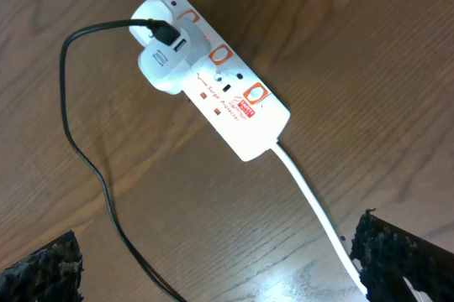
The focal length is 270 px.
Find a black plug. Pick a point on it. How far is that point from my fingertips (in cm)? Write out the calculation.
Where the fingertips would meet: at (206, 249), depth: about 9.5 cm
Black plug: at (166, 33), depth: about 24.6 cm
Ahead = object depth - fingertip depth = 24.6 - 9.5 = 15.1 cm
Right of the fingertips: about -3.7 cm
Down from the fingertips: about -13.9 cm
Distance = sqrt(ahead^2 + right^2 + down^2) = sqrt(15.1^2 + (-3.7)^2 + (-13.9)^2) = 20.9 cm
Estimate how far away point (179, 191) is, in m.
0.313
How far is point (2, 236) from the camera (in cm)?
38.6
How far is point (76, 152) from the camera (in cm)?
35.2
